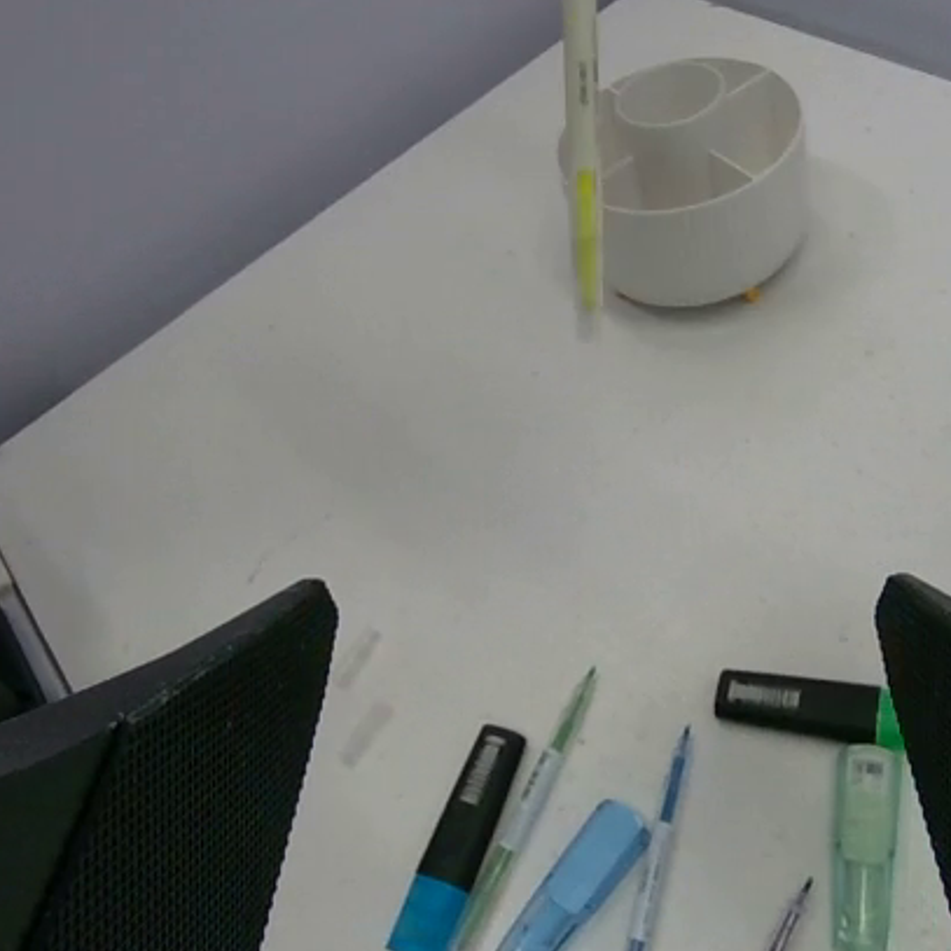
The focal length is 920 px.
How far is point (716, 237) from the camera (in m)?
0.52
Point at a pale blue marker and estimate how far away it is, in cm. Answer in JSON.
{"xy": [568, 924], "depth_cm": 38.1}
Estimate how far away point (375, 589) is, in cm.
51.4
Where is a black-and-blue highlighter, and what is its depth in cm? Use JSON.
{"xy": [461, 818], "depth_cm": 41.3}
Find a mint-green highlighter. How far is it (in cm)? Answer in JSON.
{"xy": [861, 851], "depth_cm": 37.1}
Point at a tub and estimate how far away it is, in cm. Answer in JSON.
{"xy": [688, 176], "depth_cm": 52.9}
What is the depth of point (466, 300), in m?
0.64
